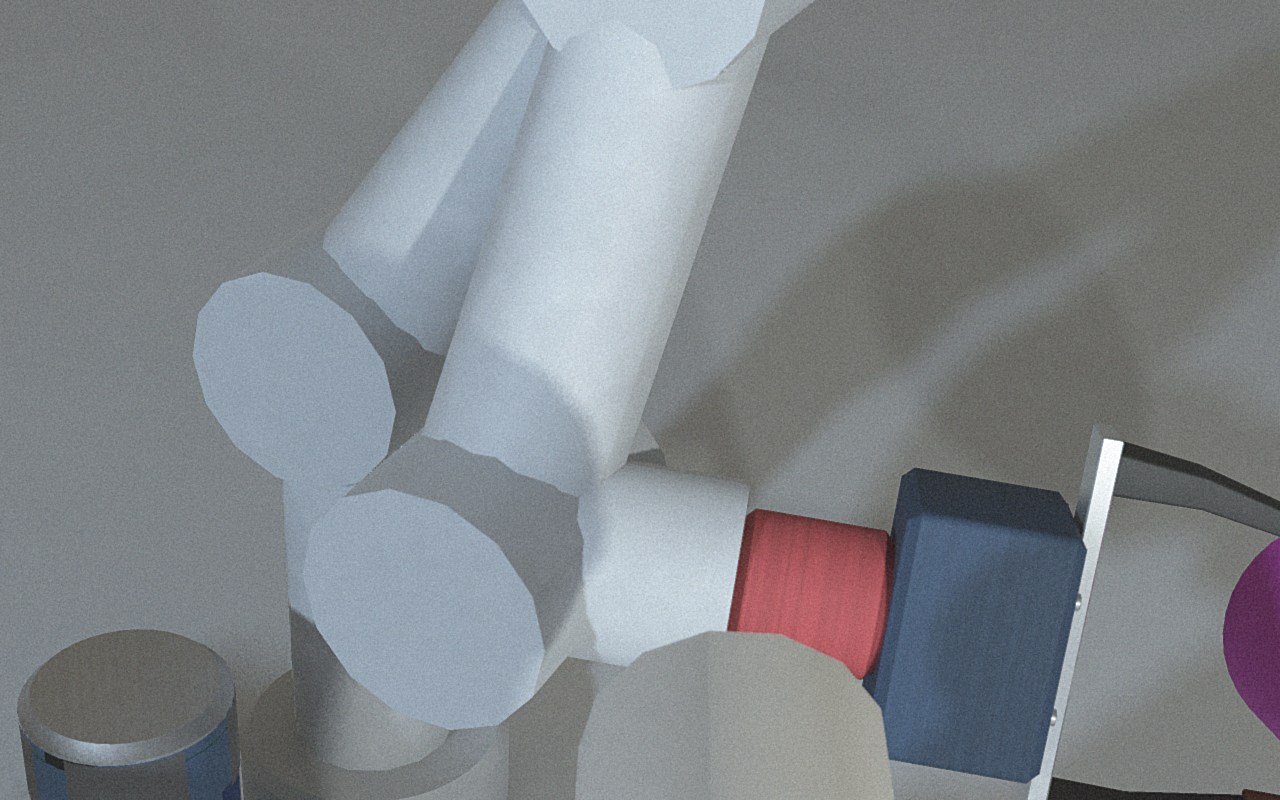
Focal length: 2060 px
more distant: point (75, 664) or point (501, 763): Point (501, 763)
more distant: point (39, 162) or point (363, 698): Point (39, 162)
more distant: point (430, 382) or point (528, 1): Point (430, 382)
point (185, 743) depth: 0.62 meters
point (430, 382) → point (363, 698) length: 0.13 meters
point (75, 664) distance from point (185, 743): 0.05 meters
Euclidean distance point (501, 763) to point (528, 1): 0.32 meters
